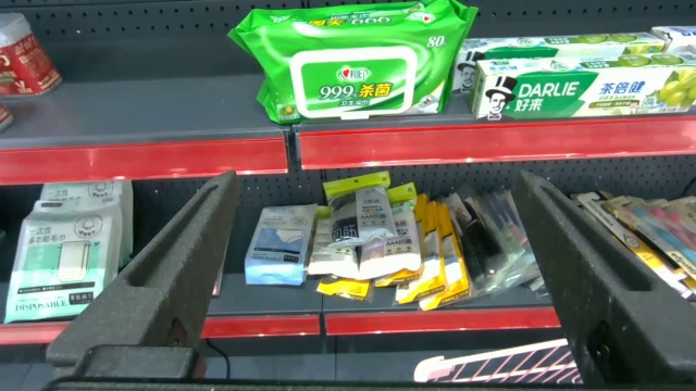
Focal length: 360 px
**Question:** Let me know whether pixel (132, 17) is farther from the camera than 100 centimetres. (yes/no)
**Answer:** No

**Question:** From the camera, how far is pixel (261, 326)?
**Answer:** 72.4 centimetres

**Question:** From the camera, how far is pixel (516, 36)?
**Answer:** 55.3 centimetres

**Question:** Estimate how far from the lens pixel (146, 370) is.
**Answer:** 6.1 centimetres

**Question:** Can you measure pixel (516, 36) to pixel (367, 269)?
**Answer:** 49.4 centimetres

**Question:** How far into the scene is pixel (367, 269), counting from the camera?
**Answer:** 73.3 centimetres

